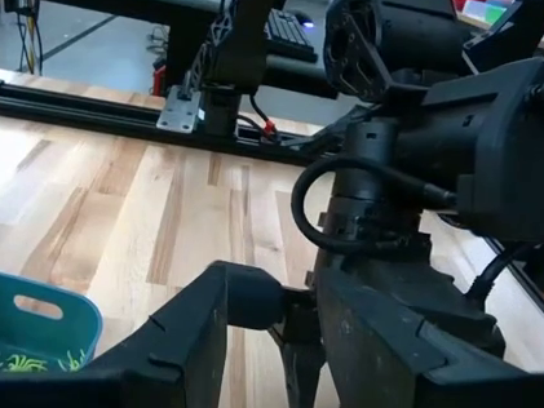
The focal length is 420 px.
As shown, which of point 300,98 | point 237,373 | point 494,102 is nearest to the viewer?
point 494,102

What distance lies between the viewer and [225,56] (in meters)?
0.51

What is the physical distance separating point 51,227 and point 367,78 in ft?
1.03

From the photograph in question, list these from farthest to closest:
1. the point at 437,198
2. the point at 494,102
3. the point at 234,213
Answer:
the point at 234,213
the point at 437,198
the point at 494,102

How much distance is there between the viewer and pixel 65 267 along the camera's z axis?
34.3cm

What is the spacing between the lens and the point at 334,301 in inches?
3.61

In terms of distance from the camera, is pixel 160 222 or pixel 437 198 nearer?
pixel 437 198

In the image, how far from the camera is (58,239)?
370 mm

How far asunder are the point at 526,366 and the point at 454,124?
28.9 centimetres

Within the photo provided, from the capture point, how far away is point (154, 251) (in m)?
0.39

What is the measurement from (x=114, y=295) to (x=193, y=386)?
301 mm

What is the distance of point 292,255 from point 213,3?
23.55 inches

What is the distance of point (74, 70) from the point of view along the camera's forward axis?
295.6 centimetres

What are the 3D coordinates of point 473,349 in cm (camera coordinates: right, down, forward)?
(3.2, 2.3, 6.8)

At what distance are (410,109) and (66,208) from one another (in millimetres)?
340

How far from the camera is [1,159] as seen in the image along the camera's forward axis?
1.495 ft

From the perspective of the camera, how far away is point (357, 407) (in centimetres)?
8.2

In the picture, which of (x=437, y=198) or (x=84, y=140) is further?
(x=84, y=140)

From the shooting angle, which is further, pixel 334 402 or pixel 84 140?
pixel 84 140

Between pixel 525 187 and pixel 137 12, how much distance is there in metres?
0.83

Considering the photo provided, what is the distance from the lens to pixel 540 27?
0.54m

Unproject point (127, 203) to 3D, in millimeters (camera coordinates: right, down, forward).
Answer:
(-157, -1, 442)

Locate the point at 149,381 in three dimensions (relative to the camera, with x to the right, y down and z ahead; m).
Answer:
(-0.012, 0.017, 0.039)
